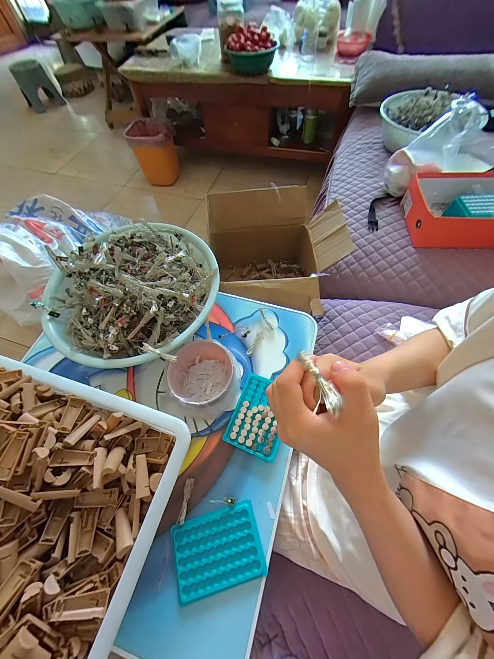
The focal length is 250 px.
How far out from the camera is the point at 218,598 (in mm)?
350

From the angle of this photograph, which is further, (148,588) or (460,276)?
(460,276)

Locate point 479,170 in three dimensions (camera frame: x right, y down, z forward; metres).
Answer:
(0.643, -0.441, 0.683)

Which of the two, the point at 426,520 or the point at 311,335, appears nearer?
the point at 426,520

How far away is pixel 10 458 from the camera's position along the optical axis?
11.31 inches

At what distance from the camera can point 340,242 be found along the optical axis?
0.564 meters

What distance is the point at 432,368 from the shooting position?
0.982ft

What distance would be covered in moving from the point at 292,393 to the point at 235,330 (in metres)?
0.356

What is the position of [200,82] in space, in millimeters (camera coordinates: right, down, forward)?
(-227, -1200, 1201)

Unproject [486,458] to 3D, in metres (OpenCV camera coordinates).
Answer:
(0.202, 0.109, 0.208)

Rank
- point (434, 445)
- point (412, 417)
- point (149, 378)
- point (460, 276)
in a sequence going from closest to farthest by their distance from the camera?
point (434, 445) → point (412, 417) → point (149, 378) → point (460, 276)

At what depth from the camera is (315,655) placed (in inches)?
14.83

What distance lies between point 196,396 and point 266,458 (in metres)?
0.164

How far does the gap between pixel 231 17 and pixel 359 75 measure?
68.7 cm

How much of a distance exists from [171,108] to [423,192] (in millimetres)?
1694

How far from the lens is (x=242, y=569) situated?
0.359 m

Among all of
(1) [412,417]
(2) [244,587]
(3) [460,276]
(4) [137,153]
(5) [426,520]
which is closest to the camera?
(5) [426,520]

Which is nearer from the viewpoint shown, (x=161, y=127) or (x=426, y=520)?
(x=426, y=520)

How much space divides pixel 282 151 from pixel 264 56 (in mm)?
407

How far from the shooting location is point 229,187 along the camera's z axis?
1739 mm

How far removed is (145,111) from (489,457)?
210.3 centimetres

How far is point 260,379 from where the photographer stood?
48.2 cm

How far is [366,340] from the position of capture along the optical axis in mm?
588
